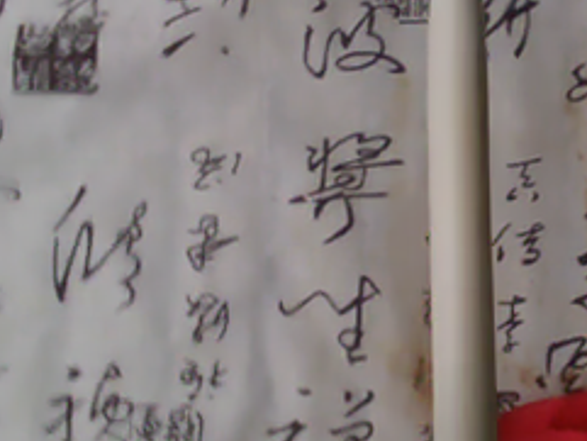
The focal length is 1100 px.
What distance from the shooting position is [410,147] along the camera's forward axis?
0.430 m

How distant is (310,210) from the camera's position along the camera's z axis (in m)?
0.434

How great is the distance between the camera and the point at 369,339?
0.430 m

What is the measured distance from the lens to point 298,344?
1.422 ft

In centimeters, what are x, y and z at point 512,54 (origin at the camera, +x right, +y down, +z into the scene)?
(8.5, -6.5, 42.5)

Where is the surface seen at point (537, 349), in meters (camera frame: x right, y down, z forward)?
(0.095, 0.051, 0.423)

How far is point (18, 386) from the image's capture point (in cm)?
44.6

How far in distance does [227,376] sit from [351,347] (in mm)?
49

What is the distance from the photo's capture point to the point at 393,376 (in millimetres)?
428

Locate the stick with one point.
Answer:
(459, 196)

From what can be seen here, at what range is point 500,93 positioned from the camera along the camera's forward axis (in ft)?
1.397

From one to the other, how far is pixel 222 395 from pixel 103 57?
13.8cm

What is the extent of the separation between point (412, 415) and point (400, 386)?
0.040 ft

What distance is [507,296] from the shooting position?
1.392 feet

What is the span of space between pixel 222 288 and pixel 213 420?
5.0 cm
